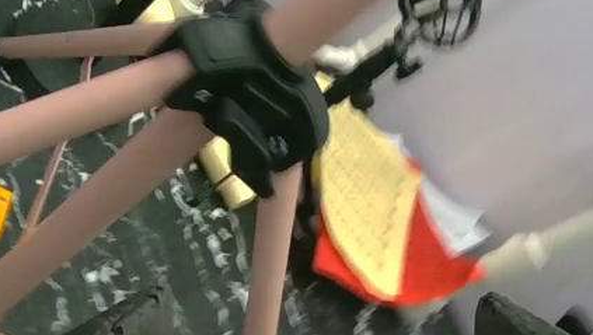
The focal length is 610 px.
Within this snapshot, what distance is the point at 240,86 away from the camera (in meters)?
0.177

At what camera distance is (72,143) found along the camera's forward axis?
466 millimetres

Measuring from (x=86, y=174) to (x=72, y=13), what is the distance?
0.166 meters

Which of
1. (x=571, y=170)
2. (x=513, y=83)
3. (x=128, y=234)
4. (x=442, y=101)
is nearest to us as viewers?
(x=128, y=234)

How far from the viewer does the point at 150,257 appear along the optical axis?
459 millimetres

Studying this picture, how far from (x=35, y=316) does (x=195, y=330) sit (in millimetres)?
123

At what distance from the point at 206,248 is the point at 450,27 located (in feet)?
0.959

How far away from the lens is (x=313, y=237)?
63.6 cm

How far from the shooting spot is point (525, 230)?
79.5 centimetres

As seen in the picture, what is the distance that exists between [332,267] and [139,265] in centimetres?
19.7

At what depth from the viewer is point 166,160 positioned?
0.220 m

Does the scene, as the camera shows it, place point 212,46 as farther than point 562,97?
No

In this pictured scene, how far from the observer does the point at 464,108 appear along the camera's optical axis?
0.877 m

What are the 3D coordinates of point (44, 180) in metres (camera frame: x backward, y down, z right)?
(-0.422, 0.010, -0.171)

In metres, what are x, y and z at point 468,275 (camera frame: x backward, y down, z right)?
(-0.625, 0.114, 0.183)

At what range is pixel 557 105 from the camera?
0.791 m

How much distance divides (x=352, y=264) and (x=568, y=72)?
1.389ft

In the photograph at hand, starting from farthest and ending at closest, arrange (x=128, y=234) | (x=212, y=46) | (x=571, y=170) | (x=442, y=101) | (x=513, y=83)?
(x=442, y=101) > (x=513, y=83) > (x=571, y=170) > (x=128, y=234) > (x=212, y=46)

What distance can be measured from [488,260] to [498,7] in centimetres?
41.0

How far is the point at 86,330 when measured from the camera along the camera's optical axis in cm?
11.2

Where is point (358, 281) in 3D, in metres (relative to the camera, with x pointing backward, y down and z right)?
(-0.586, 0.112, 0.061)

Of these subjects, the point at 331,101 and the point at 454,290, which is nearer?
the point at 331,101

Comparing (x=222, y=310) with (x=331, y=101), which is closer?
(x=222, y=310)
